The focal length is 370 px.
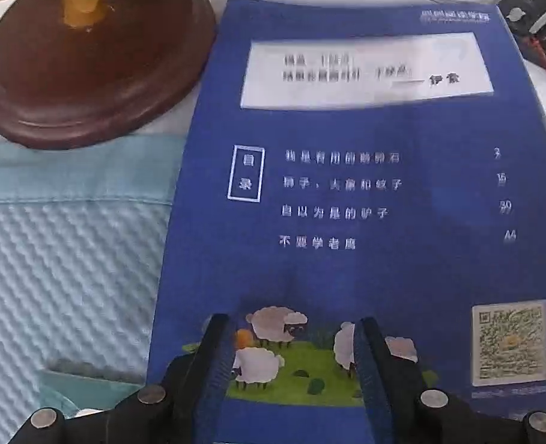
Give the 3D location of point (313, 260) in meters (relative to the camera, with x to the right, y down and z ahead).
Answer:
(0.015, 0.014, 0.134)

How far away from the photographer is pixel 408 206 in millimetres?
137

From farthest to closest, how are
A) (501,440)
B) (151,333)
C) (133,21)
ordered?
(133,21) → (151,333) → (501,440)

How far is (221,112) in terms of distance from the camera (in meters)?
0.155

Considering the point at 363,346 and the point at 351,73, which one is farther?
the point at 351,73

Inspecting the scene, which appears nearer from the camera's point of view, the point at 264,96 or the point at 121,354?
the point at 121,354

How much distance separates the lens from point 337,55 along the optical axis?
16.9 centimetres

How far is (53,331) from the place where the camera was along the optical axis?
11.3cm

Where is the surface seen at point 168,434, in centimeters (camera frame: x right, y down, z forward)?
(-2.3, 4.4, 6.6)

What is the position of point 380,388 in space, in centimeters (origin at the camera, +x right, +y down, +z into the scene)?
(2.5, 4.0, 7.9)

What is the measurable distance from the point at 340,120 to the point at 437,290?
8.2 cm

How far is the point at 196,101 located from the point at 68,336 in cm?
11.3

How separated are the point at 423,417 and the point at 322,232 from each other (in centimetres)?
8.2

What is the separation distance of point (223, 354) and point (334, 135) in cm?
10.0

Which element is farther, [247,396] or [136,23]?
[136,23]

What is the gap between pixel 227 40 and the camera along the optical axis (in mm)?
172

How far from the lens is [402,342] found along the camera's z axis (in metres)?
0.120

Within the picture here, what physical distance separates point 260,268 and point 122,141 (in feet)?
0.258

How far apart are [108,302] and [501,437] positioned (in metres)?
0.127

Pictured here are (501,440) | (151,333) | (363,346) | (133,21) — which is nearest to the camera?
(501,440)

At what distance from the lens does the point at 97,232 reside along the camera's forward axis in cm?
12.9

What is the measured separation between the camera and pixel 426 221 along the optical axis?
0.438 feet

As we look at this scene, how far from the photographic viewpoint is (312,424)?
0.366ft
